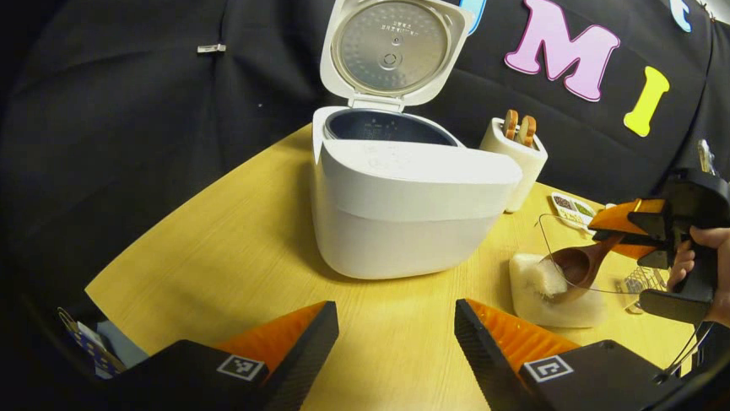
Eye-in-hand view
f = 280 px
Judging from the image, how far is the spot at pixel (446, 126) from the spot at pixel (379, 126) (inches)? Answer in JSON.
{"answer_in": 13.7}

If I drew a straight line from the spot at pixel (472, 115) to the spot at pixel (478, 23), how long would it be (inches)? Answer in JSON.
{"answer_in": 12.5}

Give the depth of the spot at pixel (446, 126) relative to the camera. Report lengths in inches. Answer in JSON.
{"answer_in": 28.6}

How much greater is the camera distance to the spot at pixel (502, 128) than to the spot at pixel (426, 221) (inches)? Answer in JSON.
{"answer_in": 10.1}

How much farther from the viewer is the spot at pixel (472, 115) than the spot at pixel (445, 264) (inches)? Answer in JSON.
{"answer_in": 14.3}

